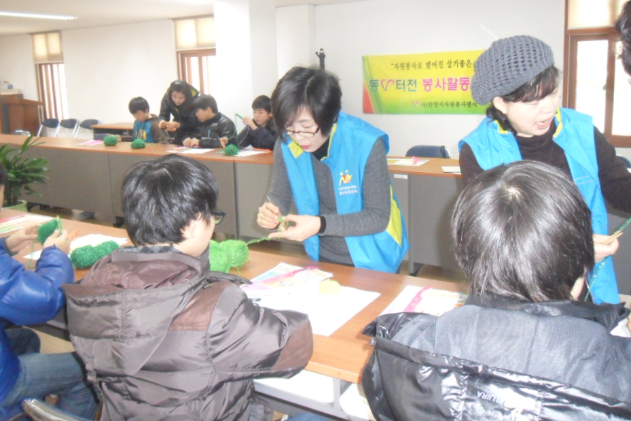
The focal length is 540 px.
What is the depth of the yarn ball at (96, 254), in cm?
193.3
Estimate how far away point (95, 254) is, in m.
1.893
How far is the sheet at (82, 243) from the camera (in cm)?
213.0
